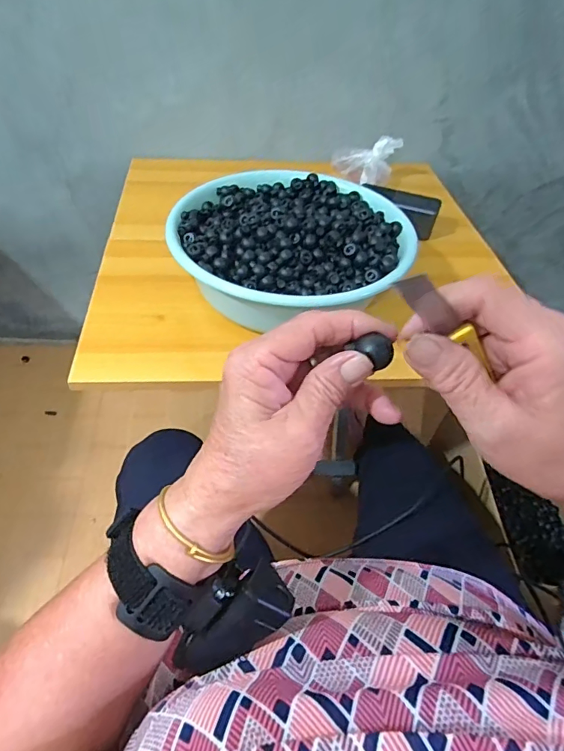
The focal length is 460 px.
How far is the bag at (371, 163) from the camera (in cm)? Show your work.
Edge pixels: (331, 164), (402, 139)
Actual size ~ 13.5 cm
Size in the image = sqrt((402 - 331)**2 + (164 - 139)**2) = 75 px
Depth = focal length * actual size / size in the image = 460 * 13.5 / 75 = 82.8 cm
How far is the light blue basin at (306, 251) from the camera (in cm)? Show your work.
Edge pixels: (183, 270), (405, 213)
Actual size ~ 29.3 cm
Size in the image = sqrt((405 - 183)**2 + (270 - 213)**2) = 229 px
Depth = focal length * actual size / size in the image = 460 * 29.3 / 229 = 58.9 cm
